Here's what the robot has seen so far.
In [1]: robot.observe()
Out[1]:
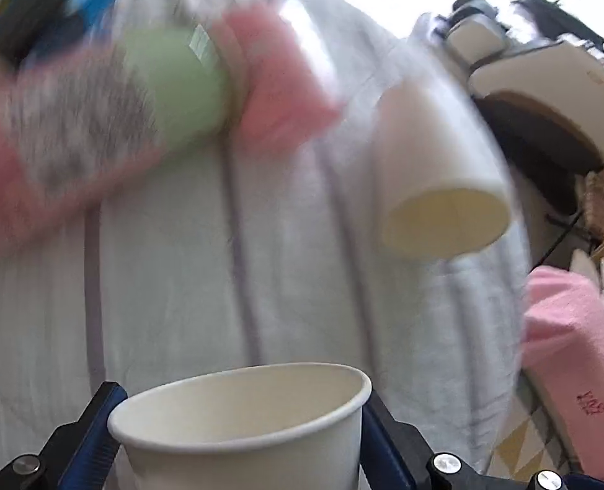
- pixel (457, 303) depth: 217mm
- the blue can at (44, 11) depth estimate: 137mm
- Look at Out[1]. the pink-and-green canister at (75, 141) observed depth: 117mm
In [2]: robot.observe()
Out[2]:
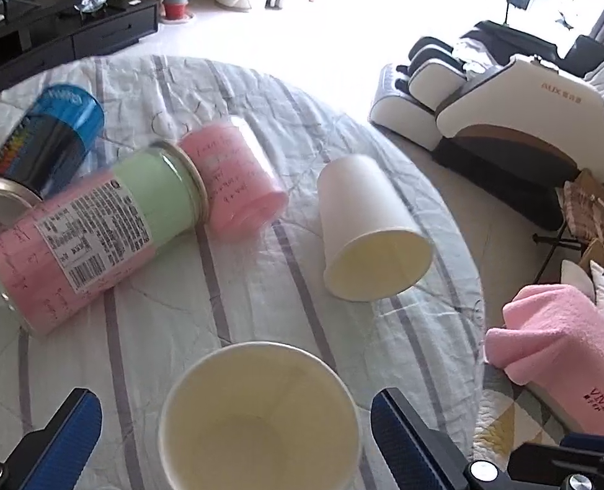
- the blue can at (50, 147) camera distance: 213mm
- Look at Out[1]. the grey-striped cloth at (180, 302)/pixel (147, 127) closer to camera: pixel (147, 127)
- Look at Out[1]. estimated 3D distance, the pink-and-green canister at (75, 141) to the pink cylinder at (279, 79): 97mm
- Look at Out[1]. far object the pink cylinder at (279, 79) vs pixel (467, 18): pixel (467, 18)
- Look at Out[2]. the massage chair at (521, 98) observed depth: 1262mm
